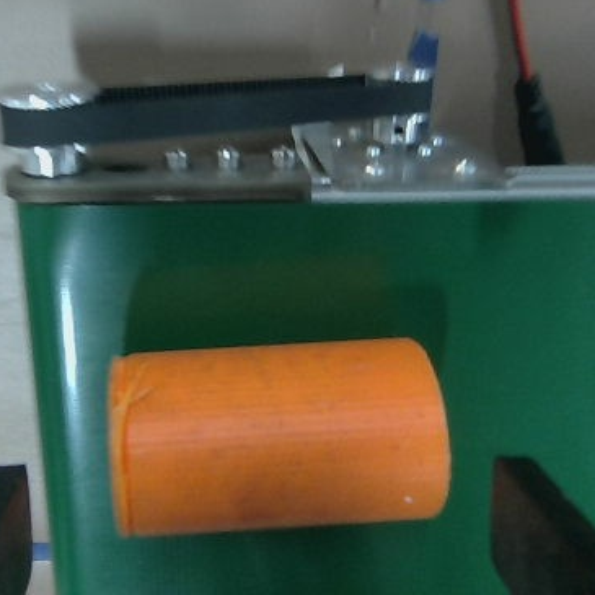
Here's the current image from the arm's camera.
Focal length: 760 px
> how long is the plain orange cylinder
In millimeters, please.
roughly 83 millimetres
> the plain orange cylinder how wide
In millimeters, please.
roughly 46 millimetres
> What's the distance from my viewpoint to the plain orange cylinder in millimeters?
roughly 186 millimetres
